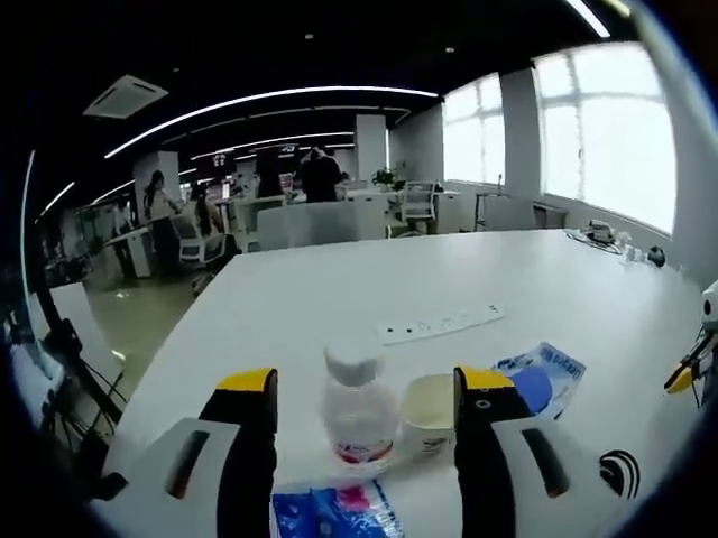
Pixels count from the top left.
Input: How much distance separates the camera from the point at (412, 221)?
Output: Approximately 10.7ft.
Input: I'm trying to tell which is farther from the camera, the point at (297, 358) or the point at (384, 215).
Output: The point at (384, 215) is further away.
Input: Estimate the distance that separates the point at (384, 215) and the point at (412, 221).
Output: Looks like 1.3ft.
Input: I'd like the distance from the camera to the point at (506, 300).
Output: Somewhere near 1.5ft.
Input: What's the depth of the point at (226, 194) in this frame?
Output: Maybe 9.5ft.
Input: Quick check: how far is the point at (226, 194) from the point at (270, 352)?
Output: Around 11.0ft, point to point.
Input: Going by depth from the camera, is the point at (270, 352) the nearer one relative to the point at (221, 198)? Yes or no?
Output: Yes
